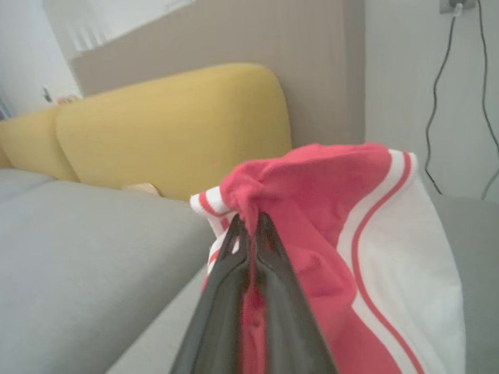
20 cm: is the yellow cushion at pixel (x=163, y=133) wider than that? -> Yes.
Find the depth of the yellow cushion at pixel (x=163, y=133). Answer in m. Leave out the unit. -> 0.754
